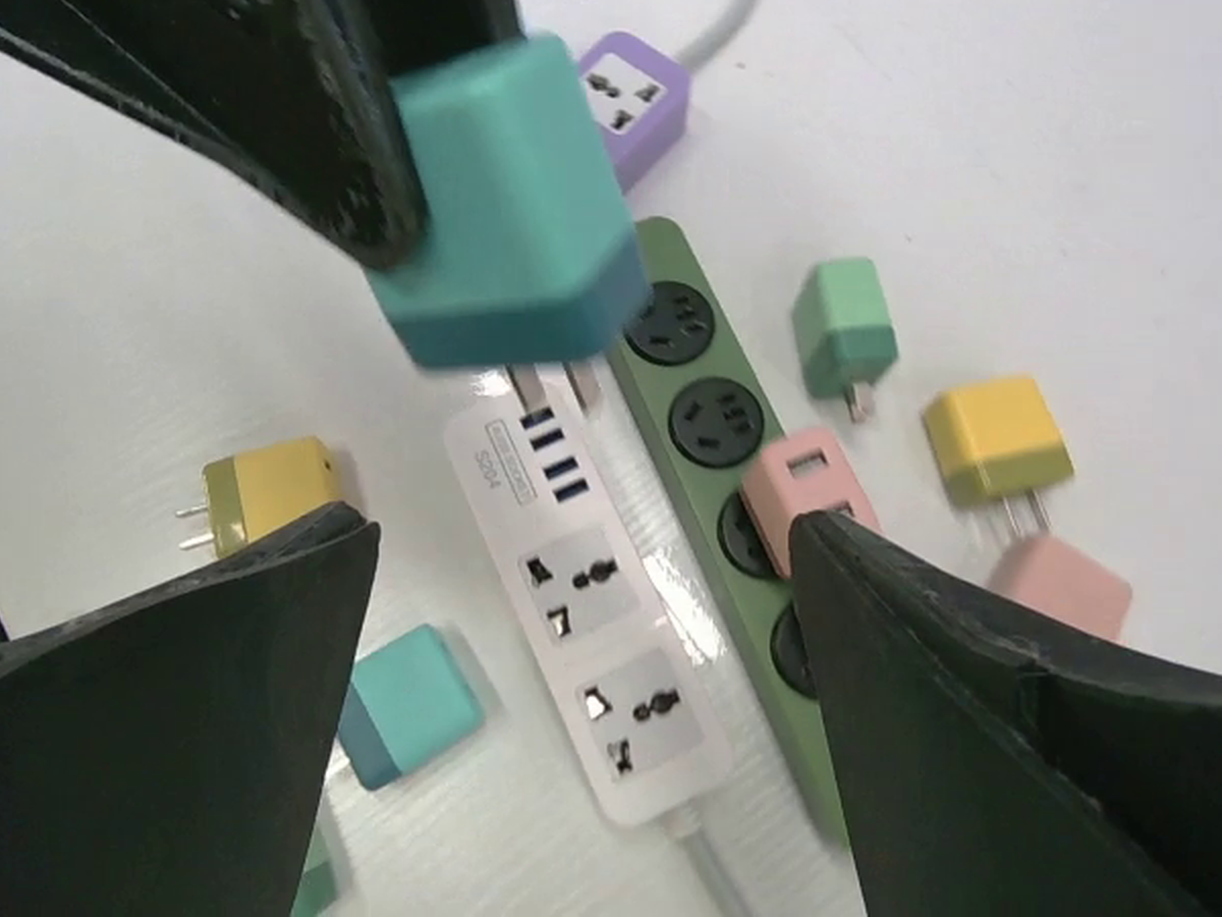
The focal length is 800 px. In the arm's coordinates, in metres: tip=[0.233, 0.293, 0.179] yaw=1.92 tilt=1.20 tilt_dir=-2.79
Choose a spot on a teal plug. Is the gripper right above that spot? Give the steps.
Teal plug: pixel (524, 274)
Spot straight below the gripper: (591, 606)
Offset right in the picture ≈ -0.007 m
Offset up in the picture ≈ 0.027 m
Picture right, in the arm's axes = (cos(yaw), sin(yaw)) = (cos(1.92), sin(1.92)) = (-0.342, 0.940)
Picture up, in the arm's axes = (-sin(yaw), cos(yaw)) = (-0.940, -0.342)
Move = offset right * picture right + offset up * picture up = -0.007 * (-0.342, 0.940) + 0.027 * (-0.940, -0.342) = (-0.023, -0.016) m
Target = tip + move = (0.233, 0.293) + (-0.023, -0.016) = (0.210, 0.277) m
Distance to move = sqrt((-0.023)^2 + (-0.016)^2) = 0.028 m
Lined up (within 0.02 m)? 0.028 >= 0.02, so no
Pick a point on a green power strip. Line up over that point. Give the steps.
Green power strip: pixel (677, 345)
Spot straight below the gripper: (591, 606)
Offset right in the picture ≈ 0.033 m
Offset up in the picture ≈ 0.100 m
Picture right, in the arm's axes = (cos(yaw), sin(yaw)) = (cos(1.92), sin(1.92)) = (-0.342, 0.940)
Picture up, in the arm's axes = (-sin(yaw), cos(yaw)) = (-0.940, -0.342)
Move = offset right * picture right + offset up * picture up = 0.033 * (-0.342, 0.940) + 0.100 * (-0.940, -0.342) = (-0.105, -0.003) m
Target = tip + move = (0.233, 0.293) + (-0.105, -0.003) = (0.128, 0.290) m
Distance to move = sqrt((-0.105)^2 + (-0.003)^2) = 0.105 m
Lined up to begin with (within 0.02 m)? 0.105 >= 0.02, so no
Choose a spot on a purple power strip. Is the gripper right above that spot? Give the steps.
Purple power strip: pixel (636, 90)
Spot straight below the gripper: (591, 606)
Offset right in the picture ≈ 0.019 m
Offset up in the picture ≈ 0.223 m
Picture right, in the arm's axes = (cos(yaw), sin(yaw)) = (cos(1.92), sin(1.92)) = (-0.342, 0.940)
Picture up, in the arm's axes = (-sin(yaw), cos(yaw)) = (-0.940, -0.342)
Move = offset right * picture right + offset up * picture up = 0.019 * (-0.342, 0.940) + 0.223 * (-0.940, -0.342) = (-0.216, -0.058) m
Target = tip + move = (0.233, 0.293) + (-0.216, -0.058) = (0.017, 0.235) m
Distance to move = sqrt((-0.216)^2 + (-0.058)^2) = 0.224 m
Lined up (within 0.02 m)? 0.224 >= 0.02, so no
